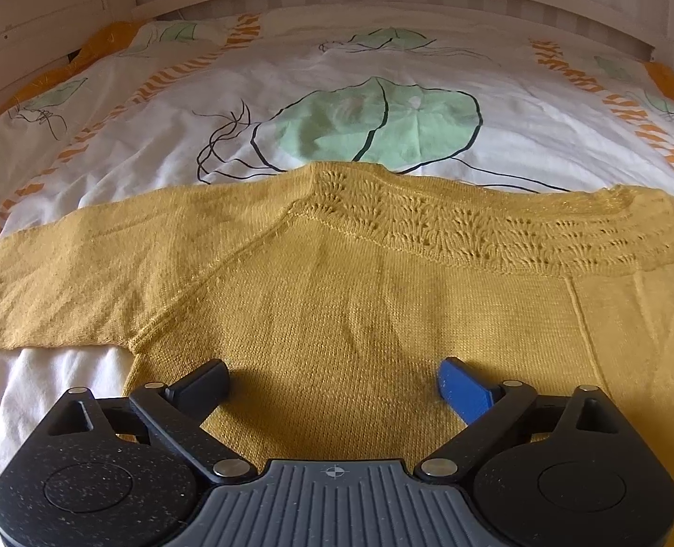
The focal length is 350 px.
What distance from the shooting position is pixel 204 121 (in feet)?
1.15

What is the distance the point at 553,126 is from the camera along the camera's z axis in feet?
0.97

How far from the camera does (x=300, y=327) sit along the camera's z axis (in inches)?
5.77

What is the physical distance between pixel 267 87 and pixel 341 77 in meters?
0.11

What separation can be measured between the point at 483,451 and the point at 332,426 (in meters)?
0.06

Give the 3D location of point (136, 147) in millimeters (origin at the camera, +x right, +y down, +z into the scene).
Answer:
(-216, -138, 319)

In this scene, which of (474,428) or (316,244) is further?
(316,244)

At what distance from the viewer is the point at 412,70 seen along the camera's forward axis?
45.3 cm

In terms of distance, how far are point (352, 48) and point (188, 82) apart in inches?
12.83

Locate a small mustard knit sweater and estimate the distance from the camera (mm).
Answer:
(339, 290), 160 mm

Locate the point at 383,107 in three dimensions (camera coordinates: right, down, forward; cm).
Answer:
(5.1, -18.3, 35.3)

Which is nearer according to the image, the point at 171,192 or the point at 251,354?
the point at 251,354

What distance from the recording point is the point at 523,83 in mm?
430

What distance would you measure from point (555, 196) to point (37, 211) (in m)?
0.45

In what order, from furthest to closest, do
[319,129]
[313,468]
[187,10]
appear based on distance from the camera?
1. [187,10]
2. [319,129]
3. [313,468]

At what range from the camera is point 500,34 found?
27.68 inches

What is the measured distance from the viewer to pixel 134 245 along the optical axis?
0.627 feet

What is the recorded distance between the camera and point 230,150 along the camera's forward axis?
29.7 cm

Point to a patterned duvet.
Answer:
[117, 125]
